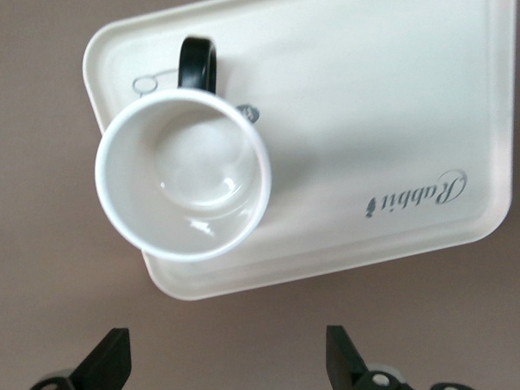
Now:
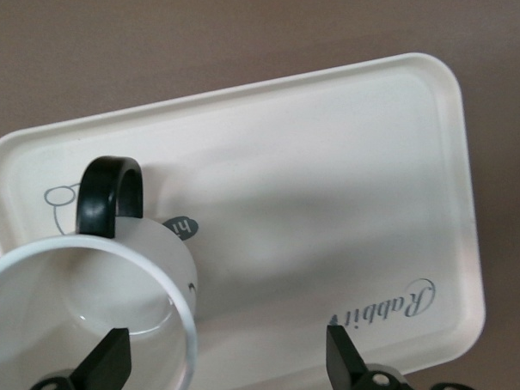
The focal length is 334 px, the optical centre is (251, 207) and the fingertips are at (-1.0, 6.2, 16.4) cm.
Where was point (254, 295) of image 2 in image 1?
[304, 177]
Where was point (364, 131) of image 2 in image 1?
[413, 24]
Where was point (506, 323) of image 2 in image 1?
out of view
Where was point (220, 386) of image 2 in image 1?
[274, 253]
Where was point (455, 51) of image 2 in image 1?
out of view
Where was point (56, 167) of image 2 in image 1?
[141, 59]
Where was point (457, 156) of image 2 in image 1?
[503, 49]
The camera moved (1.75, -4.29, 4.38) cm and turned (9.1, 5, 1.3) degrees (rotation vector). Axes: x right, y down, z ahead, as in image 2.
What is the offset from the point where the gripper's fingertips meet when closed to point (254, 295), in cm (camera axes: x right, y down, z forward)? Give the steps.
Match in image 1: (304, 177)
Lens distortion: small
Corrected for the turn = (304, 177) rotated by (-9.1, -5, -1.3) degrees = (274, 229)
Parallax in y = 229 − 295 = -66 px
Pixels from centre = 229 − 207 = 22 px
Depth = (focal length × move down − pixels from centre × move ahead) / parallax = (334 × (-4.29) − 22 × 4.38) / (-66) = (-1432.86 − 96.36) / (-66) = -1529.22 / (-66) = 23.2 cm
Right of the camera = (x − centre x) × depth / focal length = (254 − 251) × 23.2 / 334 = 0.2 cm
Down from the camera = (y − centre y) × depth / focal length = (295 − 207) × 23.2 / 334 = 6.1 cm
From the fingertips = (right, down, depth) − fingertips = (0.2, 6.1, 23.2) − (-1.0, 6.2, 16.4) = (1.2, -0.1, 6.8) cm
Would closing now pinch that exact spot? no
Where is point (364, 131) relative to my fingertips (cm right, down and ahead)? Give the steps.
Match in image 1: (413, 24)
Lens distortion: small
Corrected for the turn = (413, 24) rotated by (-9.1, -5, -1.3) degrees = (366, 90)
Parallax in y = 90 − 131 = -41 px
Pixels from centre = 90 − 207 = -117 px
Depth = (focal length × move down − pixels from centre × move ahead) / parallax = (334 × (-4.29) − (-117) × 4.38) / (-41) = (-1432.86 − (-512.46)) / (-41) = -920.4 / (-41) = 22.4 cm
Right of the camera = (x − centre x) × depth / focal length = (364 − 251) × 22.4 / 334 = 7.6 cm
Down from the camera = (y − centre y) × depth / focal length = (131 − 207) × 22.4 / 334 = -5.1 cm
From the fingertips = (right, down, depth) − fingertips = (7.6, -5.1, 22.4) − (-1.0, 6.2, 16.4) = (8.6, -11.3, 6.0) cm
Would closing now pinch that exact spot? no
